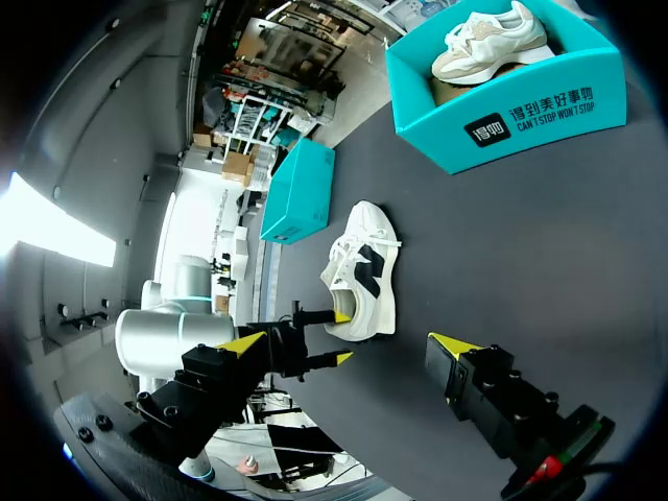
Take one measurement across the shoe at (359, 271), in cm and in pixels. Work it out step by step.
Physical span ~ 12.5 cm
Edge pixels: (325, 269), (391, 273)
Apparent span = sqrt((391 - 325)**2 + (273 - 269)**2) = 66 px
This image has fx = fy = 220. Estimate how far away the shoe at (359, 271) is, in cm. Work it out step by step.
Distance from the camera = focal length * physical span / apparent span = 220 * 12.5 / 66 = 41.7 cm
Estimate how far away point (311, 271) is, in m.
0.734
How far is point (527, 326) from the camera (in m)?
0.201
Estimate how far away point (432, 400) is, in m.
0.290
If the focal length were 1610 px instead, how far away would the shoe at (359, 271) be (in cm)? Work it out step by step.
Distance from the camera = focal length * physical span / apparent span = 1610 * 12.5 / 66 = 304.9 cm
